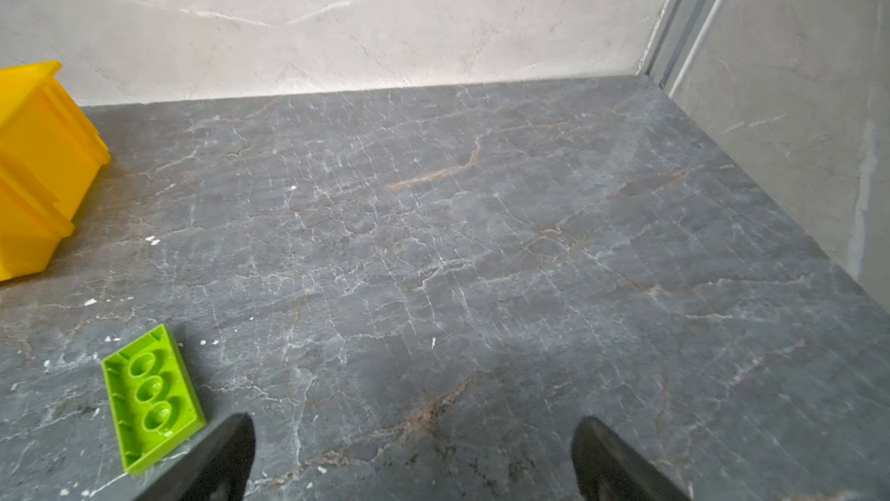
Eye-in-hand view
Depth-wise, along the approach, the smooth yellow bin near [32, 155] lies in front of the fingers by 18 cm.
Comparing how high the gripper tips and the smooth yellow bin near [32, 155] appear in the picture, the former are lower.
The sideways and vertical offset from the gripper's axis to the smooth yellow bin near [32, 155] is 27 cm left and 3 cm up.
